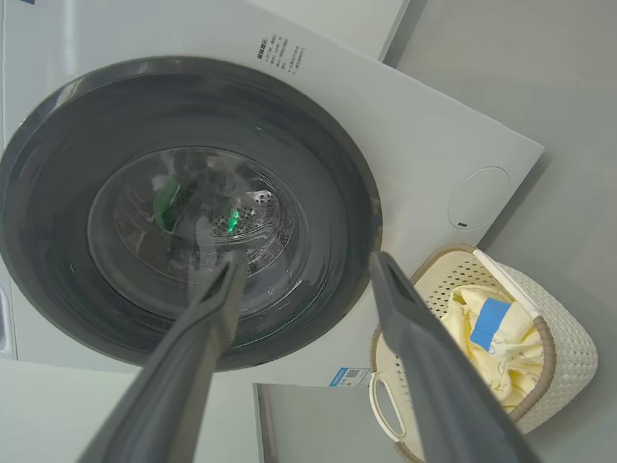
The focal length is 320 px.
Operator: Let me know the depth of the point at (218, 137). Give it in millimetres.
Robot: 335 mm
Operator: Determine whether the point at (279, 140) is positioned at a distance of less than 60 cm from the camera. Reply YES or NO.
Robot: YES
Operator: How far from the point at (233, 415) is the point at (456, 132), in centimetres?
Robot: 117.5 cm
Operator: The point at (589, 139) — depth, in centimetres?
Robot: 44.5 cm
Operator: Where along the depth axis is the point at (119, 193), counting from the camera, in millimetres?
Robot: 381 mm
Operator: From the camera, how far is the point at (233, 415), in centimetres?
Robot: 114.4 cm
